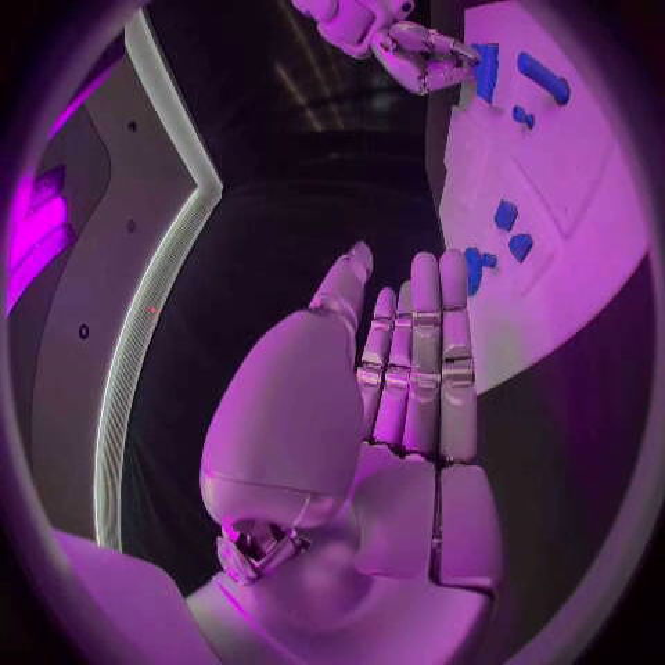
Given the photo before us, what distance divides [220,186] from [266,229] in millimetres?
1136

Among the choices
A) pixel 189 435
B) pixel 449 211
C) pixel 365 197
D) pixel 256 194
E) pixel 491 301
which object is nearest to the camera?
pixel 491 301

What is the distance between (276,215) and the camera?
1.143 m

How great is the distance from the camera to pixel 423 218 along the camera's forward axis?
0.866 metres

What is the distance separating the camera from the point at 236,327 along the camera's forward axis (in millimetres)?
891

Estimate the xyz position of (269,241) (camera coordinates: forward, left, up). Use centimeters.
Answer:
(105.6, 39.2, 44.7)

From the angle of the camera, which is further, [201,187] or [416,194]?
[201,187]

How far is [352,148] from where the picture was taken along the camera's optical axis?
3.622ft

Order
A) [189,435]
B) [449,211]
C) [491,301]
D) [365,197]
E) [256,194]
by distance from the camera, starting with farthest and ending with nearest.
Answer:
[256,194] > [365,197] > [189,435] > [449,211] > [491,301]

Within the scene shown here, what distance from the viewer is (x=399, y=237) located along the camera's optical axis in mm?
854

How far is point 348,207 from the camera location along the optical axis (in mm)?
1009

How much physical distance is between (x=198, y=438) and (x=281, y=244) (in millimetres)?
965

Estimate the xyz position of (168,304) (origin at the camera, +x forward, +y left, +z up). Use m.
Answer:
(1.155, 1.330, 0.185)

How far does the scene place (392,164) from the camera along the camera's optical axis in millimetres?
1072

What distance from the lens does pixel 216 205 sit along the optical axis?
1522mm

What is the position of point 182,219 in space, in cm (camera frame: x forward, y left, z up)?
(125.2, 137.3, 82.4)

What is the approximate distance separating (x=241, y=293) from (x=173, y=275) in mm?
938

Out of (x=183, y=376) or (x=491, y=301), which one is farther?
(x=183, y=376)

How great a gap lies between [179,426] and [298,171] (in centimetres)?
168.5

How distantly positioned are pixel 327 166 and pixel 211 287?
1.109 m

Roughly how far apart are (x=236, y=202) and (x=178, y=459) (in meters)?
1.638

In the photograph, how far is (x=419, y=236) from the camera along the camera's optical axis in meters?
0.831

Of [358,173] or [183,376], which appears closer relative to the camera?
[183,376]
